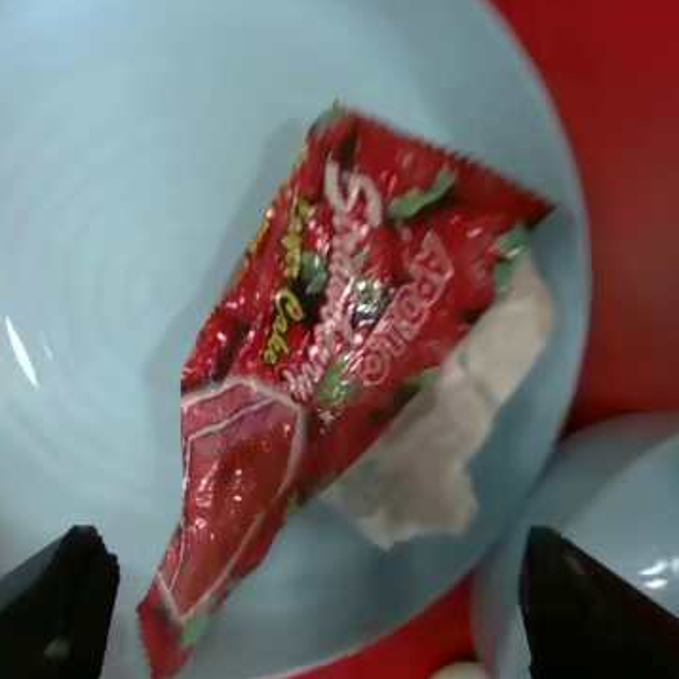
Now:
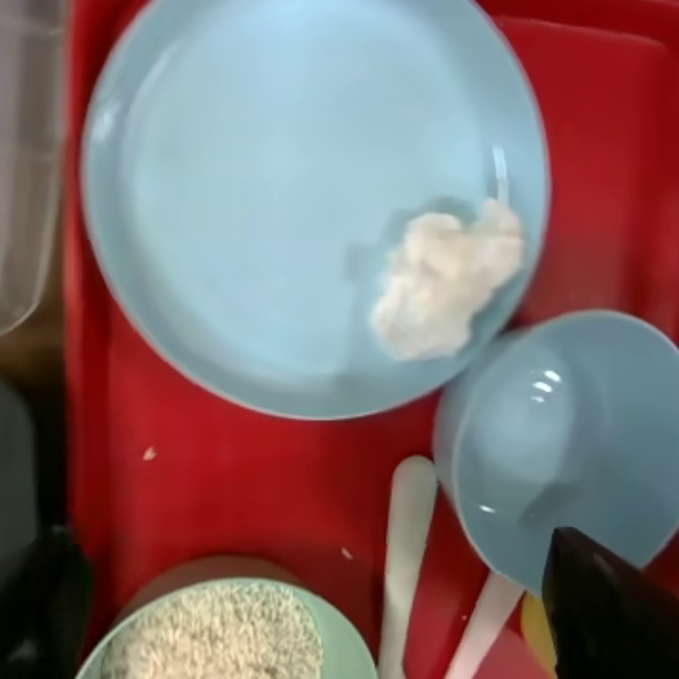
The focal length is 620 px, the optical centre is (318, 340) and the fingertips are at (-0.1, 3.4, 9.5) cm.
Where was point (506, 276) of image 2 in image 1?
[519, 379]
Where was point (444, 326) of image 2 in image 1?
[424, 489]
